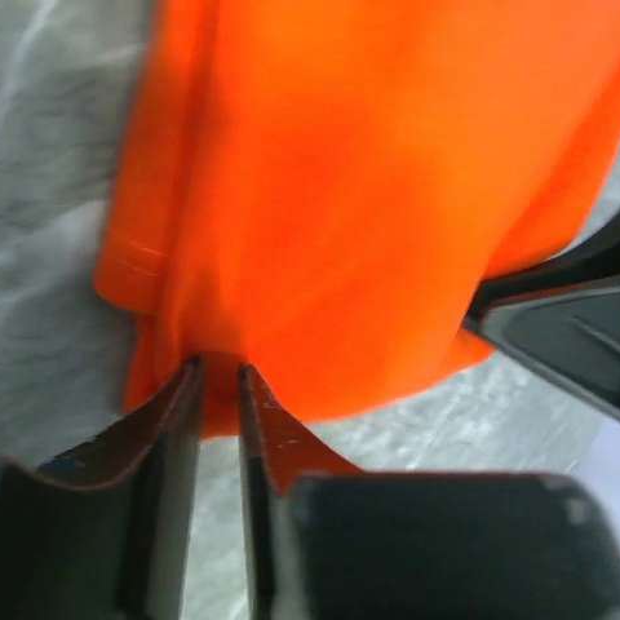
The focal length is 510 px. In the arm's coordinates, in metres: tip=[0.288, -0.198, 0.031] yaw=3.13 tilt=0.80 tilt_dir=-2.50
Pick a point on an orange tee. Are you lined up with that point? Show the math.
Orange tee: pixel (336, 162)
Going straight down, the gripper lands at: (205, 364)
Error right in the image ~ 0.045 m
Error up in the image ~ 0.057 m
Image right, in the arm's axes = (cos(yaw), sin(yaw)) = (cos(3.13), sin(3.13)) = (-1.000, 0.012)
Image up, in the arm's axes = (-sin(yaw), cos(yaw)) = (-0.012, -1.000)
Move = error right * image right + error up * image up = 0.045 * (-1.000, 0.012) + 0.057 * (-0.012, -1.000) = (-0.046, -0.056) m
Goal = tip + move = (0.288, -0.198) + (-0.046, -0.056) = (0.242, -0.254) m
Distance to move = sqrt((-0.046)**2 + (-0.056)**2) = 0.072 m
Lined up (within 0.02 m)? 0.072 >= 0.02, so no
